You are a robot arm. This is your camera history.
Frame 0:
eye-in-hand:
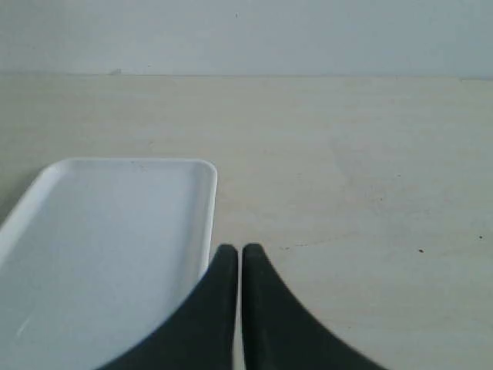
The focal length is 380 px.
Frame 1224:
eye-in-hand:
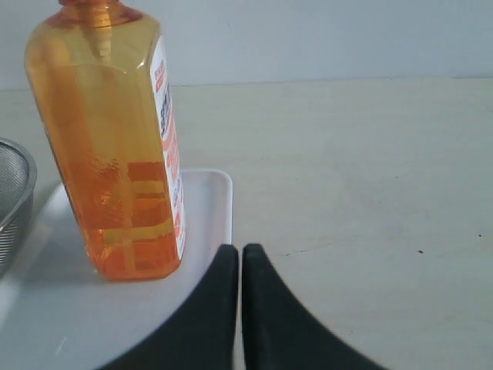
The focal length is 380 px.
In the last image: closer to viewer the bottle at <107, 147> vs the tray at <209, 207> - The bottle.
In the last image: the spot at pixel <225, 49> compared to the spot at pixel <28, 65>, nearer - The spot at pixel <28, 65>.
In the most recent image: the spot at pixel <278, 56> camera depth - 641 mm.
